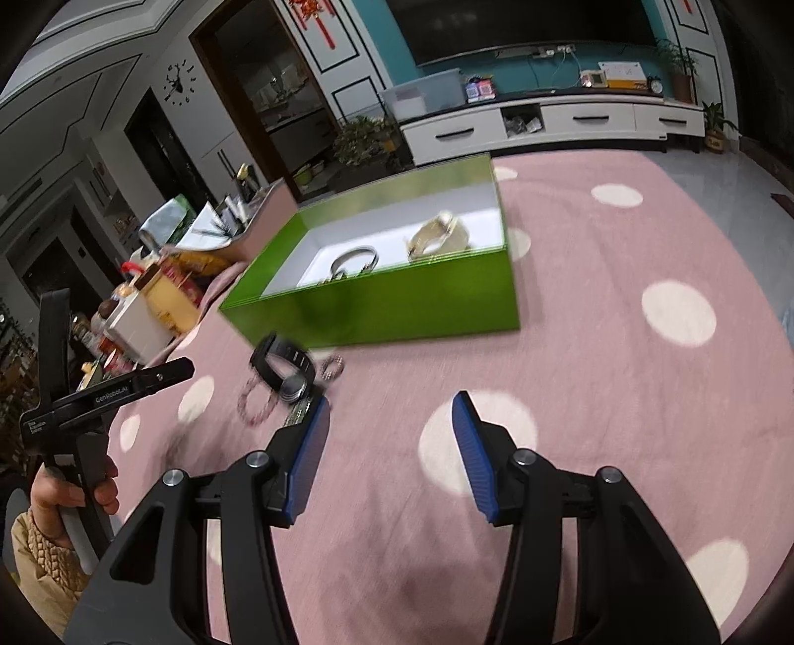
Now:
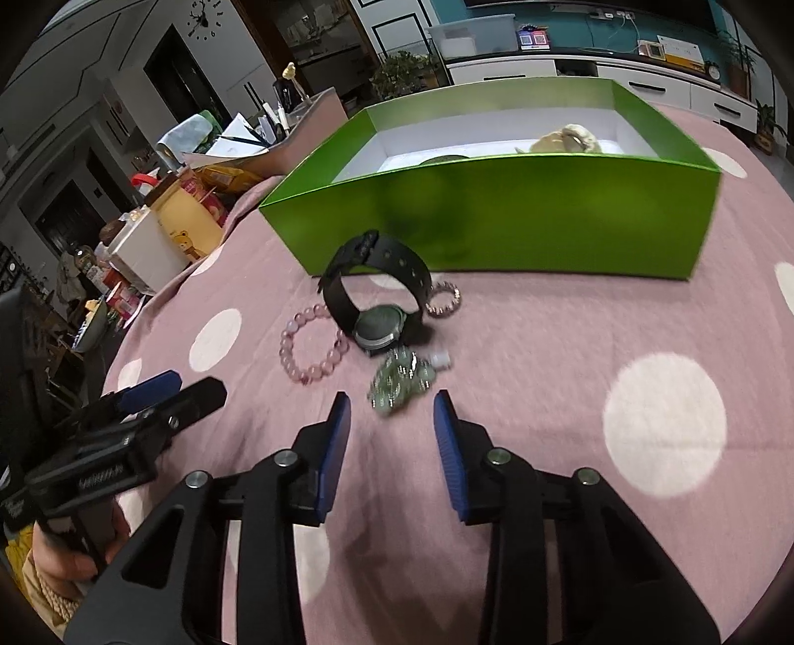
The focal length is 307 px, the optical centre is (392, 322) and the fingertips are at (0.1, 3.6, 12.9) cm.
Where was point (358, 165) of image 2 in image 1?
[293, 263]
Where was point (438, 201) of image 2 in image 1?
[335, 302]
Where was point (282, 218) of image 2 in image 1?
[235, 314]
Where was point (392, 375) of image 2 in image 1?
[295, 416]
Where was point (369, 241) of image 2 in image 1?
[268, 343]
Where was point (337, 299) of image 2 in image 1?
[266, 373]
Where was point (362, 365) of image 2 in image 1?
[283, 412]
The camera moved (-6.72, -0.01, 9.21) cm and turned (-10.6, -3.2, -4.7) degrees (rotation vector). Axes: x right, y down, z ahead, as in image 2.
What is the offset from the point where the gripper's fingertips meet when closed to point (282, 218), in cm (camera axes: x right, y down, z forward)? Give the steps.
Same point in image 1: (235, 314)
Lens distortion: too large to triangulate
Depth ≈ 18.7 cm
Right of the camera ≈ -7.3 cm
Down from the camera ≈ -7.0 cm
Offset = (right, down, depth) - fingertips = (-7.3, -7.0, 18.7) - (0.1, 3.6, 12.9) = (-7.4, -10.6, 5.8) cm
Between the fingers? no
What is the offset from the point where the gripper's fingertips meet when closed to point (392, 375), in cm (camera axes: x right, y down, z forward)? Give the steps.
Same point in image 1: (295, 416)
Lens distortion: too large to triangulate
Depth ≈ 14.6 cm
Right of the camera = (x - centre x) × depth / focal length = (392 - 392) × 14.6 / 307 = 0.0 cm
Down from the camera = (y - centre y) × depth / focal length = (375 - 322) × 14.6 / 307 = 2.5 cm
Offset = (right, down, depth) - fingertips = (0.0, 2.5, 14.6) - (0.1, 3.6, 12.9) = (-0.1, -1.1, 1.7) cm
Between the fingers? no
